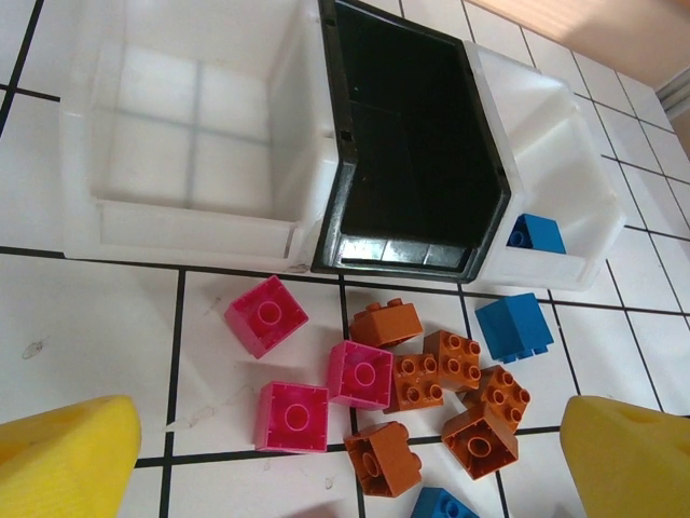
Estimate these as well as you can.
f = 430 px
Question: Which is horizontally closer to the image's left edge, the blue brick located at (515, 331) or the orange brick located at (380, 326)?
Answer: The orange brick

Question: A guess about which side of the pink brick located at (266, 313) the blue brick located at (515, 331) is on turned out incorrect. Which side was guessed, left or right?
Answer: Left

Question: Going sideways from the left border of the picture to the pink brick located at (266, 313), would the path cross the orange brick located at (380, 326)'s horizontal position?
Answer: No

